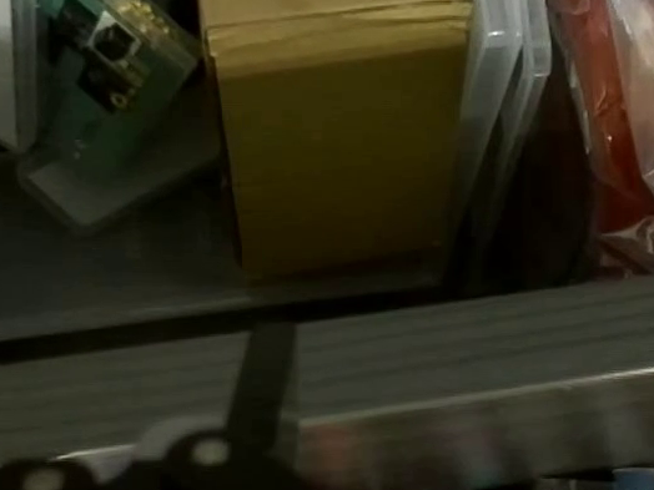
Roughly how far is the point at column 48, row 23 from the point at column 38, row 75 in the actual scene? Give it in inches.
1 inch
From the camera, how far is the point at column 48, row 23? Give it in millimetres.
405 millimetres
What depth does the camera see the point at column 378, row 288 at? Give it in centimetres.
47 centimetres
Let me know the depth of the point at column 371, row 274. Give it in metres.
0.46 metres
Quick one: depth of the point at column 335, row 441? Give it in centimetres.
23 centimetres
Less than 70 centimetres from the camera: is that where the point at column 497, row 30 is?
yes
